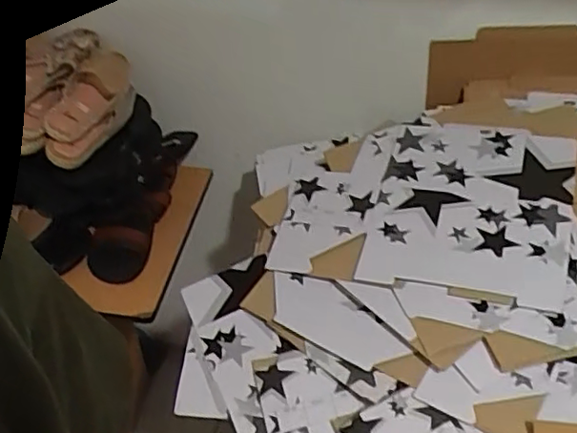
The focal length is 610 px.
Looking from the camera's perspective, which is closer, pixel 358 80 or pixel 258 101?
pixel 358 80

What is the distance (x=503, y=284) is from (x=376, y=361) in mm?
199

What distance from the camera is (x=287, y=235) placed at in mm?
986

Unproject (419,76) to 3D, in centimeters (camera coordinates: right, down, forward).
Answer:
(23.8, -25.4, 110.9)

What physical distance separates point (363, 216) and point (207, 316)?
286 mm

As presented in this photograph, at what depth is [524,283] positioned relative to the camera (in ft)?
2.670

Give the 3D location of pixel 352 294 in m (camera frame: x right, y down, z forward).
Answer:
(0.093, 0.113, 0.889)

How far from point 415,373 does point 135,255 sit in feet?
1.791

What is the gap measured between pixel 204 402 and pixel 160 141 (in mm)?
567

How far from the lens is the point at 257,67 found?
1.360m

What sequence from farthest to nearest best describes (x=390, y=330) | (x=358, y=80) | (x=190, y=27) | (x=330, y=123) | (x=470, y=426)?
(x=190, y=27), (x=330, y=123), (x=358, y=80), (x=390, y=330), (x=470, y=426)

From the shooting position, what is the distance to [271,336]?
0.898 meters

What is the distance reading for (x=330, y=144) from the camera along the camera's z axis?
3.992ft

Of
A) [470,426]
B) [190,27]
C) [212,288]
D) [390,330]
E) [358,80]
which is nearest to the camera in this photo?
[470,426]

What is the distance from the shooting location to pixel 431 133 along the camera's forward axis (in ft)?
3.502

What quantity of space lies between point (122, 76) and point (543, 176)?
74.4 centimetres

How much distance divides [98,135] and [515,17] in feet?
2.655

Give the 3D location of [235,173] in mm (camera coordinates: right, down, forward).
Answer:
(-121, -98, 1378)

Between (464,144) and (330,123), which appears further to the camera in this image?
(330,123)

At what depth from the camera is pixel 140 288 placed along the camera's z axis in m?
1.082

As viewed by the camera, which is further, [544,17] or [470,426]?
[544,17]

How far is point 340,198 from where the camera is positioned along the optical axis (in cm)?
99.4

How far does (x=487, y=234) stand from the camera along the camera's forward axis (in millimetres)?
887
